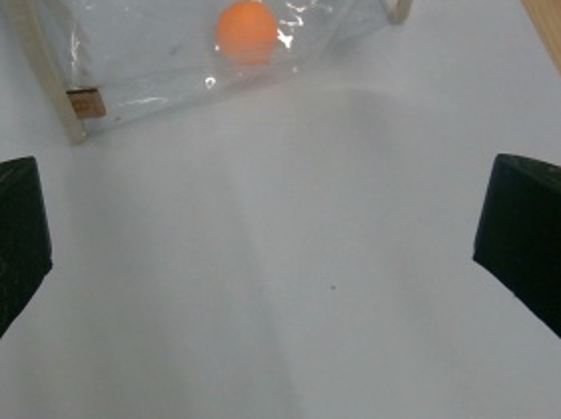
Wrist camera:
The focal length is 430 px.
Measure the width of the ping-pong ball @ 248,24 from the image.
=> 0.042 m
